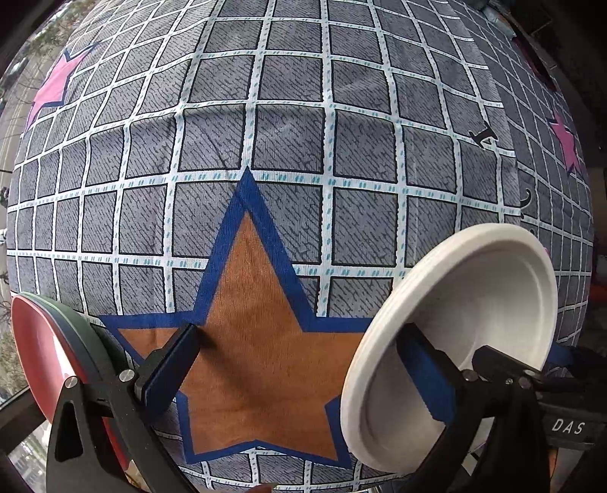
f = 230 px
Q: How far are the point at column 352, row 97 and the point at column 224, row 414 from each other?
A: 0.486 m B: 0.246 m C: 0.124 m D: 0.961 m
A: B
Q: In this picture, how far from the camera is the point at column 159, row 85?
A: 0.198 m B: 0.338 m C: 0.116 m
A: C
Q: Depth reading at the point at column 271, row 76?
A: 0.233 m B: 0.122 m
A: B
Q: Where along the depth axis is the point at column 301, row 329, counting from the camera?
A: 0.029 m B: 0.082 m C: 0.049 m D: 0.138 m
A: D
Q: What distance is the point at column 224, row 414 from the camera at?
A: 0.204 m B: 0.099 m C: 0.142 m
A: C
